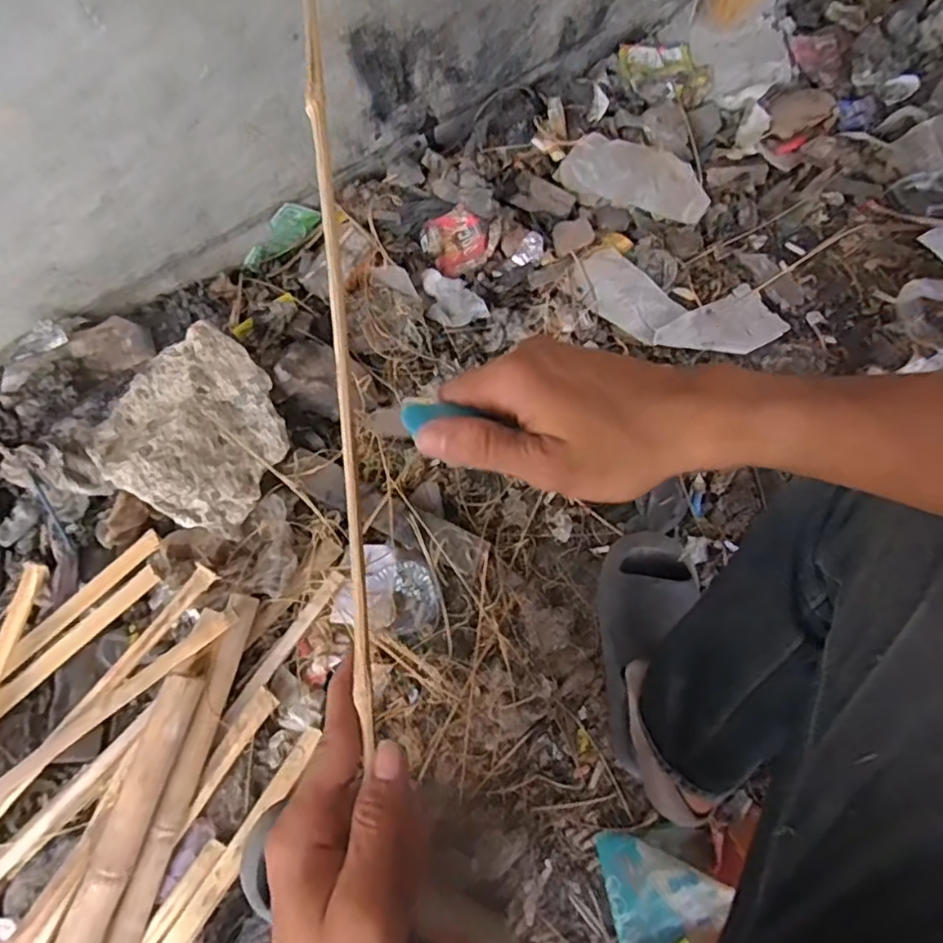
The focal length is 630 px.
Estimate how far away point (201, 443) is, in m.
0.739
